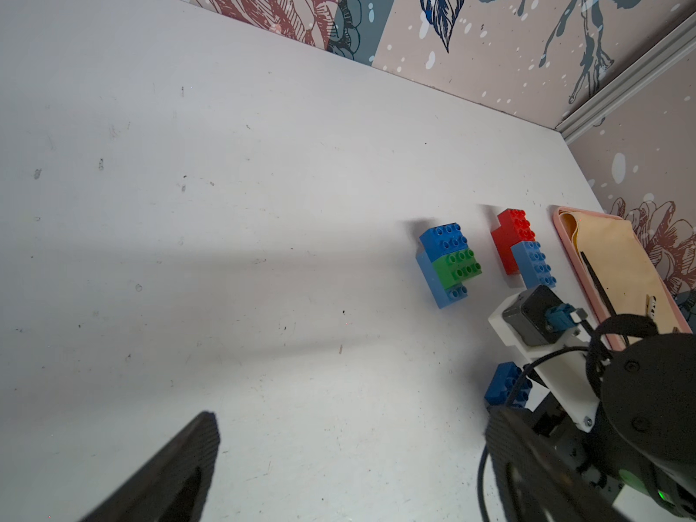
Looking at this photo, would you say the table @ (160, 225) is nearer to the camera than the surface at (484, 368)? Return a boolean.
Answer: true
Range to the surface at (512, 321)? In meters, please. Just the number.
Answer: 0.22
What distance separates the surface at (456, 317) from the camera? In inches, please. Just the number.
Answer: 13
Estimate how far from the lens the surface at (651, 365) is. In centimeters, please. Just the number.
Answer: 15
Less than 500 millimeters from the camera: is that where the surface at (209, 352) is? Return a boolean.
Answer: true
